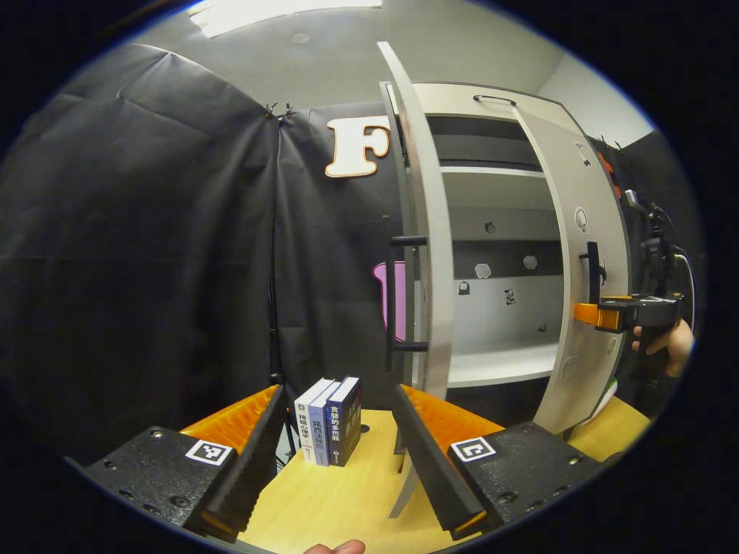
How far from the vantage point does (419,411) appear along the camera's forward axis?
110 mm

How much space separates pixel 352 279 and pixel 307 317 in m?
0.205

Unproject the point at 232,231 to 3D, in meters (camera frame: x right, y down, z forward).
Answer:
(-0.364, -0.140, 0.575)

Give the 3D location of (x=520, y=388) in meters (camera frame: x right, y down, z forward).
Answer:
(0.492, 0.387, 0.594)

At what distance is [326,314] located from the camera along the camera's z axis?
2.590ft

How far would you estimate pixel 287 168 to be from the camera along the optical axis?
73.7 centimetres

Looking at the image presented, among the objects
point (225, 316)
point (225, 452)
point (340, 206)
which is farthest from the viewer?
point (340, 206)

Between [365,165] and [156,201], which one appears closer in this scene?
[156,201]

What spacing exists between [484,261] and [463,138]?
1.275 ft

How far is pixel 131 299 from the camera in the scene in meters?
0.304

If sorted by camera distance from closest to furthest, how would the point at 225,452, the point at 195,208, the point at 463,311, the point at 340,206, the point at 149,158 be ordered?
1. the point at 225,452
2. the point at 149,158
3. the point at 195,208
4. the point at 463,311
5. the point at 340,206

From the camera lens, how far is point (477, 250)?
659mm

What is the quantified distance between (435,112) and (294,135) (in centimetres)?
59.1

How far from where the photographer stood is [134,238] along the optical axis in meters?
0.307

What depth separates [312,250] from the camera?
2.555 ft

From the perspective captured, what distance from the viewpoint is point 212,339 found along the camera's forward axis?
0.512 m

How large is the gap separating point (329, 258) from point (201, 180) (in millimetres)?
472

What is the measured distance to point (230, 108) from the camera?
1.609 ft

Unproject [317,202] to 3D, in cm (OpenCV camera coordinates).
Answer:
(-16.7, -28.1, 76.9)

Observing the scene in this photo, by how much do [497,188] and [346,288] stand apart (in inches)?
21.84

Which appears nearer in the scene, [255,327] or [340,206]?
[255,327]

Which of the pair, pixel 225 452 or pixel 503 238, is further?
pixel 503 238
